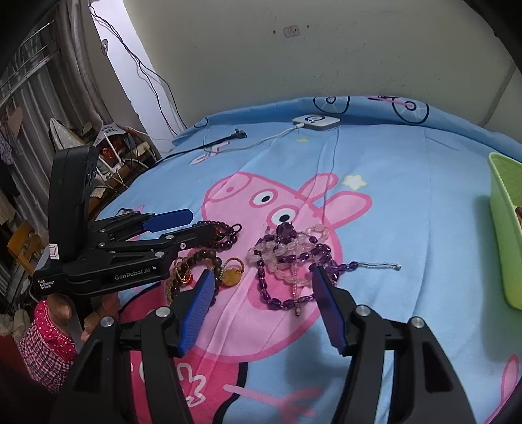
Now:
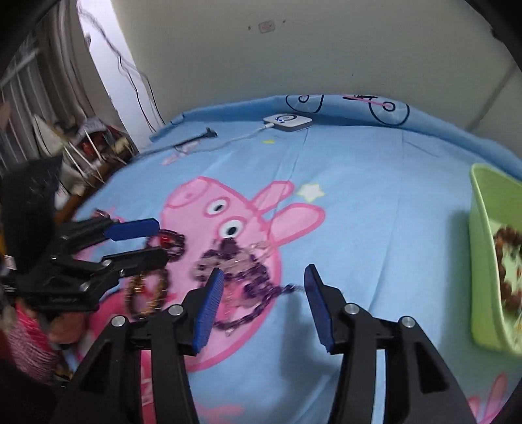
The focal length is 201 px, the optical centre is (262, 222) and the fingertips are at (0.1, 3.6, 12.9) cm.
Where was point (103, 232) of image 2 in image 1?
[142, 224]
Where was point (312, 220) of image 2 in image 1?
[360, 206]
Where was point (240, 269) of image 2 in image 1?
[302, 251]
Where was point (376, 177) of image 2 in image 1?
[408, 168]
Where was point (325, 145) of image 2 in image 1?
[357, 142]
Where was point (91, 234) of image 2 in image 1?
[129, 226]
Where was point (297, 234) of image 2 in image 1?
[349, 218]
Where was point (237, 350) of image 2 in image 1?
[305, 332]
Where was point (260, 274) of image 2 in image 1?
[324, 254]
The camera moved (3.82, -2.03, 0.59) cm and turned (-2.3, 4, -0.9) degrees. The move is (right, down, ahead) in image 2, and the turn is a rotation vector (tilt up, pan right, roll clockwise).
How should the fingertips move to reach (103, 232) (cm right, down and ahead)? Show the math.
Match in image 1: (142, 224)
Lens distortion: too large to triangulate
Estimated depth ~ 15.4 cm
Right of the camera ~ -15.8 cm
Down from the camera ~ 0.9 cm
From the fingertips = (right, down, depth) - fingertips = (-15.8, 0.9, 15.4) - (0.1, 3.6, 12.9) = (-15.9, -2.7, 2.5) cm
Between the fingers? no
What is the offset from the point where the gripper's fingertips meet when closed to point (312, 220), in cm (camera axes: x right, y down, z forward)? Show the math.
Match in image 1: (360, 206)
Lens distortion: too large to triangulate
Estimated depth ~ 17.7 cm
Right of the camera = (x - centre x) * depth / focal length = (312 - 262) * 17.7 / 201 = 4.4 cm
Down from the camera = (y - centre y) * depth / focal length = (220 - 222) * 17.7 / 201 = -0.2 cm
From the fingertips = (right, down, depth) - fingertips = (4.4, -0.2, 17.7) - (0.1, 3.6, 12.9) = (4.3, -3.8, 4.8) cm
Between the fingers? no
